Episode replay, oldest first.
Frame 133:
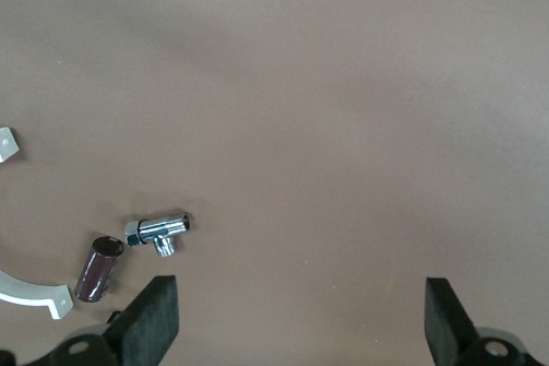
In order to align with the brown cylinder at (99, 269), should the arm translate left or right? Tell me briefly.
Pretty sure it's left.
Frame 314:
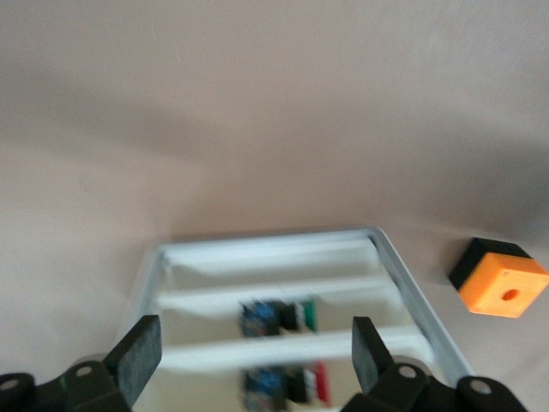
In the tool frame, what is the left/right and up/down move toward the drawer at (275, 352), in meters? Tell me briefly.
Correction is 0.008m right and 0.075m down.
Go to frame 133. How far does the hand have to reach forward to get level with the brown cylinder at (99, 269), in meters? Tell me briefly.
0.240m more.
